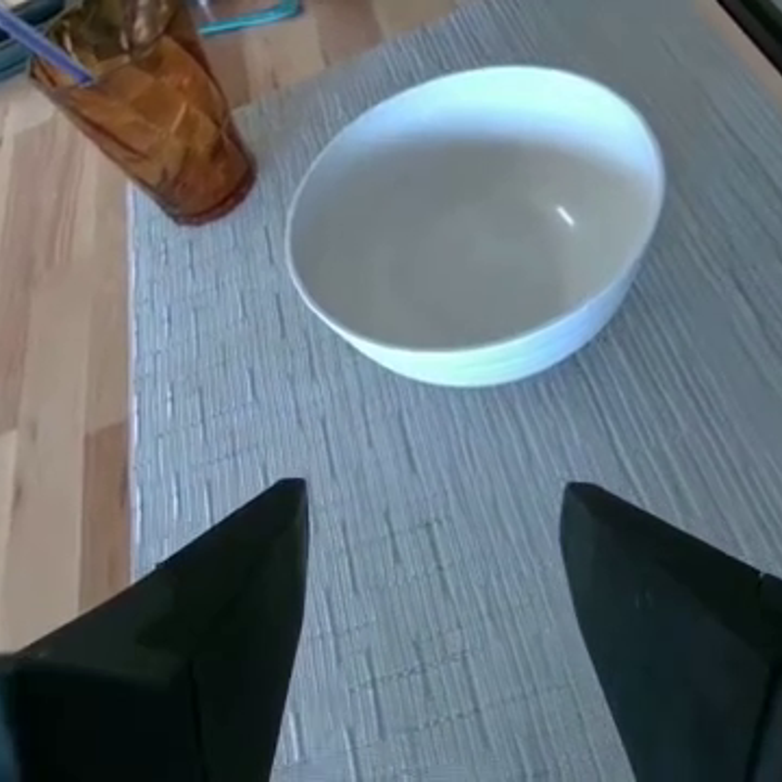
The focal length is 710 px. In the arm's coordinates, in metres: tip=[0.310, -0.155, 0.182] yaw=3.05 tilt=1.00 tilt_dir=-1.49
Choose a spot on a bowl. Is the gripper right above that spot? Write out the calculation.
Bowl: at (476, 218)
Spot straight below the gripper: (543, 735)
Offset right in the picture: about 0.001 m
Offset up in the picture: about 0.235 m
Picture right, in the arm's axes = (cos(yaw), sin(yaw)) = (cos(3.05), sin(3.05)) = (-0.996, 0.091)
Picture up, in the arm's axes = (-sin(yaw), cos(yaw)) = (-0.091, -0.996)
Move = offset right * picture right + offset up * picture up = 0.001 * (-0.996, 0.091) + 0.235 * (-0.091, -0.996) = (-0.022, -0.234) m
Target = tip + move = (0.310, -0.155) + (-0.022, -0.234) = (0.288, -0.389) m
Length of the move = sqrt((-0.022)^2 + (-0.234)^2) = 0.235 m
Lined up (within 0.02 m)? 0.235 >= 0.02, so no
